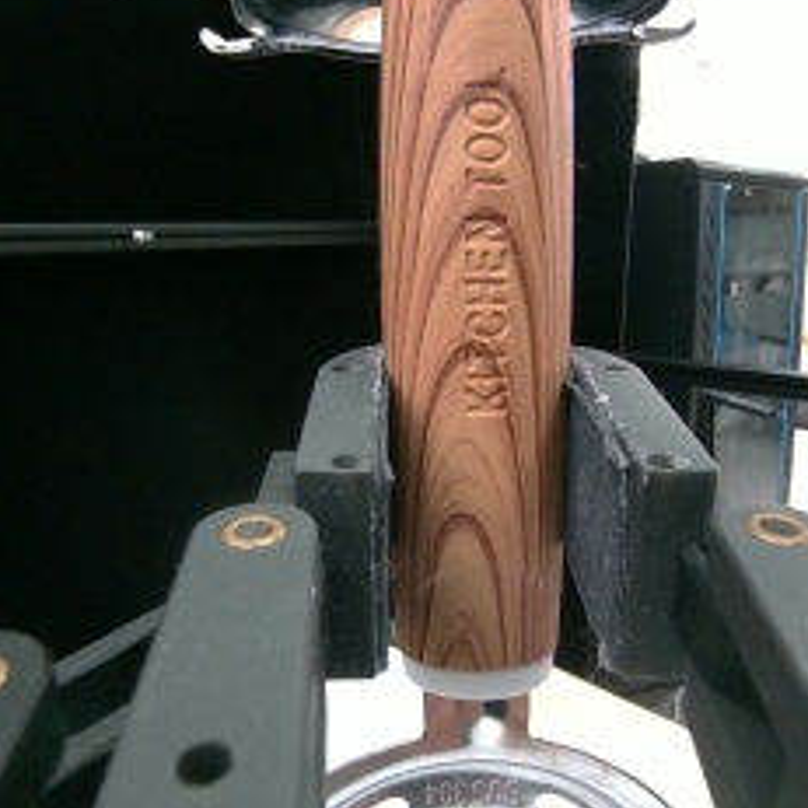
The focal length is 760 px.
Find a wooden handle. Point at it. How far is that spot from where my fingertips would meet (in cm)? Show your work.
Where the fingertips would meet: at (489, 435), depth ≈ 11.2 cm
Wooden handle: at (473, 120), depth ≈ 9.2 cm
Forward = object depth − fingertip depth = 9.2 − 11.2 = -2.0 cm
Right of the fingertips ≈ -0.3 cm
Down from the fingertips ≈ -3.9 cm
Total distance = √(forward² + right² + down²) = √((-2.0)² + (-0.3)² + (-3.9)²) = 4.4 cm
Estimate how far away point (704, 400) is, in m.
1.520
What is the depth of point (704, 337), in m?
1.558
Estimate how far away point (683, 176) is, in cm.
147.9
